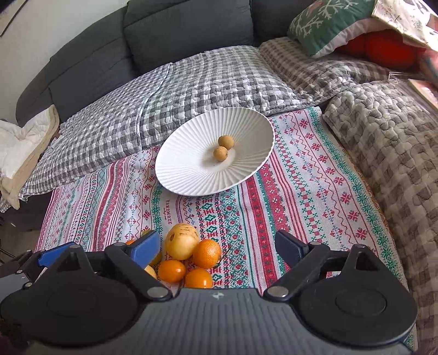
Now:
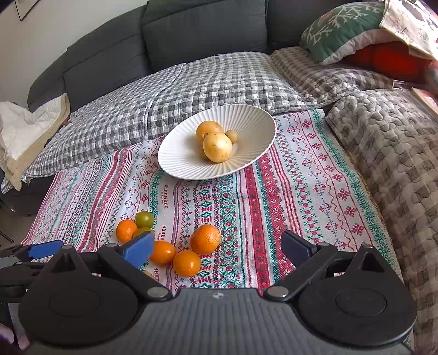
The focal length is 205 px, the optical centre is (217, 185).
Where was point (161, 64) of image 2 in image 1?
[147, 66]
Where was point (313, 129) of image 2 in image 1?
[311, 129]
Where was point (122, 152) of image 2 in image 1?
[117, 165]
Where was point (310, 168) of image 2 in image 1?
[311, 172]
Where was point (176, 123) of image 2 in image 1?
[169, 131]
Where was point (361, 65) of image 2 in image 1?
[355, 55]
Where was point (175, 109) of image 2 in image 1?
[167, 116]
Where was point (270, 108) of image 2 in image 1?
[265, 109]
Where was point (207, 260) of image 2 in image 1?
[217, 275]
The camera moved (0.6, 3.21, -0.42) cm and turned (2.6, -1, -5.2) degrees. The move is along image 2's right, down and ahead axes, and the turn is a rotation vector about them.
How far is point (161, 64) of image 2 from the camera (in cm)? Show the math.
Match in image 1: (147, 66)
Lens distortion: too large to triangulate
Estimated depth ~ 79.9 cm
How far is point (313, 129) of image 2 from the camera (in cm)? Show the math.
Match in image 1: (311, 129)
Lens distortion: too large to triangulate
Estimated depth ~ 33.6 cm
